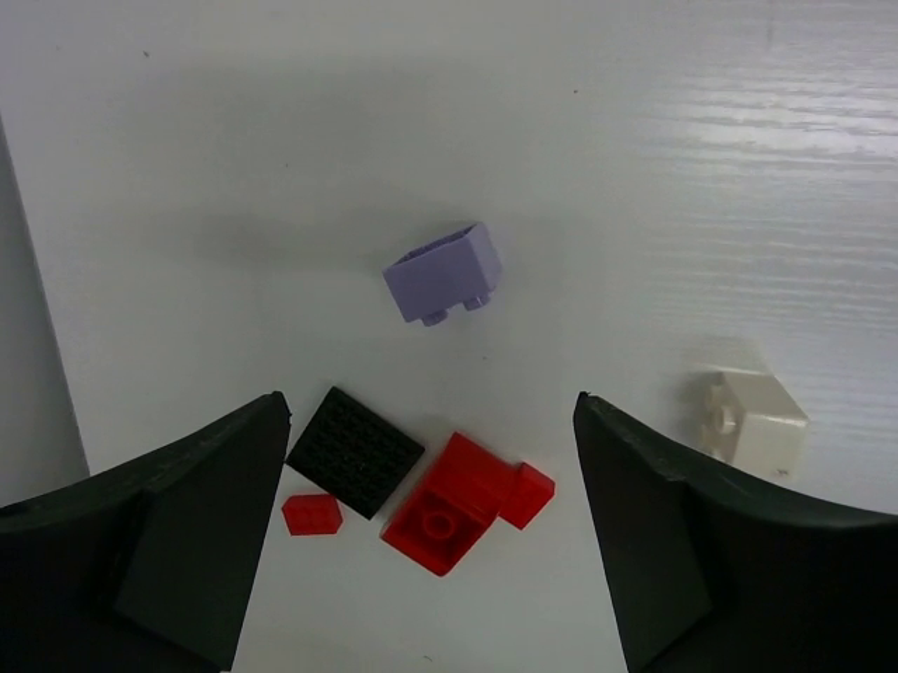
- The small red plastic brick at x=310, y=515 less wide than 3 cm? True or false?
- true
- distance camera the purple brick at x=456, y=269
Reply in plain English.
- Approximately 18 cm.
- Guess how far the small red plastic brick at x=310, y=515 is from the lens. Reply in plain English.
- Close to 25 cm.
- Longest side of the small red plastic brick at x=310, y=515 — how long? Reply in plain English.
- Around 3 cm long.
